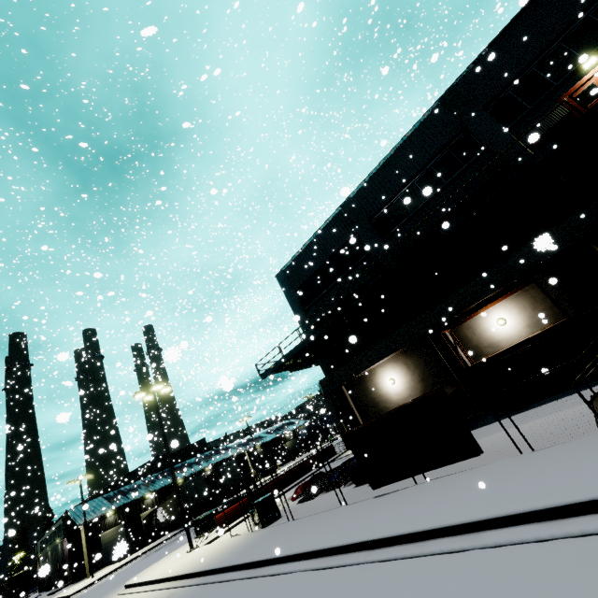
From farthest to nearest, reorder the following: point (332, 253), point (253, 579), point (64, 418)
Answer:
point (332, 253) > point (253, 579) > point (64, 418)

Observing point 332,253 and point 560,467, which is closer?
point 560,467

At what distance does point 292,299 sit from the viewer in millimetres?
24031

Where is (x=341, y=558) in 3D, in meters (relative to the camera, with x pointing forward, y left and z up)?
(7.29, -1.04, -6.32)

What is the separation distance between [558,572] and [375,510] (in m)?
5.55

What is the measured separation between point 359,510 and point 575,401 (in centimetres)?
785

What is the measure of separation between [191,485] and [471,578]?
39.0 m

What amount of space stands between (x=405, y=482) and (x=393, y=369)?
28.6 feet

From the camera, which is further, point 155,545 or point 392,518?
point 155,545

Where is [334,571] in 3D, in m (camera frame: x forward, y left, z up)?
(7.00, -0.84, -6.38)

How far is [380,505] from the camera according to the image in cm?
890

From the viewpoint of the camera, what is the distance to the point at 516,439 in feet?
29.6

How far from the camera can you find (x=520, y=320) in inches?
564

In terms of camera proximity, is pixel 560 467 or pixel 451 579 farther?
pixel 560 467

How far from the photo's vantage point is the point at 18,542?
76.5 meters

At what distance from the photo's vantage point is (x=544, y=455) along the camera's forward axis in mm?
6699

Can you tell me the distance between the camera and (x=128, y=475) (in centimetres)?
4516

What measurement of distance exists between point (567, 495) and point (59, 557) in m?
62.9

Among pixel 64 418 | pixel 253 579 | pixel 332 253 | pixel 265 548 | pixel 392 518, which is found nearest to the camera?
pixel 64 418

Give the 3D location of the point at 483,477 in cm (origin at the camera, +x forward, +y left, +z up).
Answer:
(716, -442, -429)

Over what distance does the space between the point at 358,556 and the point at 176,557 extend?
1699 centimetres

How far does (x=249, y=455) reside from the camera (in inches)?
2559

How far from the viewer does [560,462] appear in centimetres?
606
